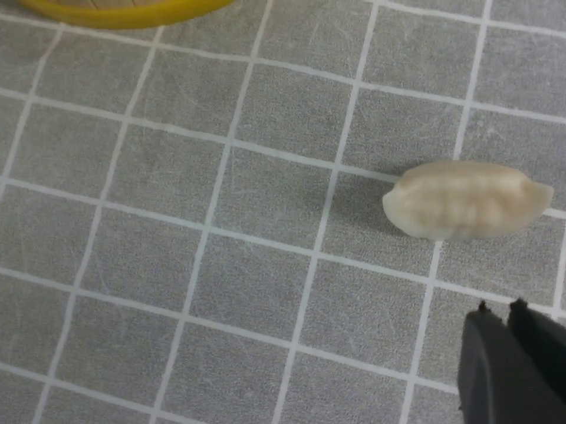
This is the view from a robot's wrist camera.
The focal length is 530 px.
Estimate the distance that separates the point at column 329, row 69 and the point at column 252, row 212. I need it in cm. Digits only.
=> 7
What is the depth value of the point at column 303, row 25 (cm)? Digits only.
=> 24
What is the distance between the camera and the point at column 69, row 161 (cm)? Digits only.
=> 24
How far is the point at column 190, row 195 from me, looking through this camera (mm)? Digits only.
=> 232
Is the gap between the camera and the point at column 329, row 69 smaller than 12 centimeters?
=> No
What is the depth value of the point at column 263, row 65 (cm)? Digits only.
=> 24
